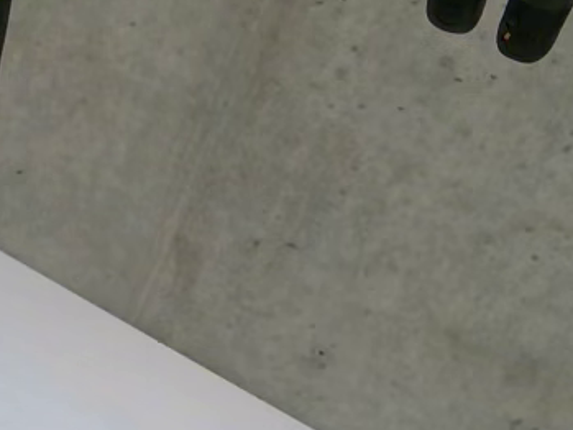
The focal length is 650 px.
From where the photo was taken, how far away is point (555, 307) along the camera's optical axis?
0.622 metres

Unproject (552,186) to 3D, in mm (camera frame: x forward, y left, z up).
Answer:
(617, -249, 27)

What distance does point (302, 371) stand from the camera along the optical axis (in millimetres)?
689

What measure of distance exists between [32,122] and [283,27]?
0.324 metres

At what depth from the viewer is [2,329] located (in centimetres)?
61.2

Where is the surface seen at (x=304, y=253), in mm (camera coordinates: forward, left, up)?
(683, -18, -40)

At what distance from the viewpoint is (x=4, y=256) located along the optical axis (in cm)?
76.4

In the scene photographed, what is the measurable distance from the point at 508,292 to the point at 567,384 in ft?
0.331

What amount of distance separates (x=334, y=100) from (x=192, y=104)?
0.513 ft

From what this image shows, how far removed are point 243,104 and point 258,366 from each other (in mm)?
283

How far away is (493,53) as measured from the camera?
62.4 cm

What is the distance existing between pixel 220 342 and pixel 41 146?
1.032ft

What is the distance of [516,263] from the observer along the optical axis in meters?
0.629

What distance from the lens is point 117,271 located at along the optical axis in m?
0.739

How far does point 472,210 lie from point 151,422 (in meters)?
0.358

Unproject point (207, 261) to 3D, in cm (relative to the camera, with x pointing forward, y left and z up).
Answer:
(71.0, 8.7, -5.1)

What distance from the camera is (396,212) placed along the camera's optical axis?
2.153 feet

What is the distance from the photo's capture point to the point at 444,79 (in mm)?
637
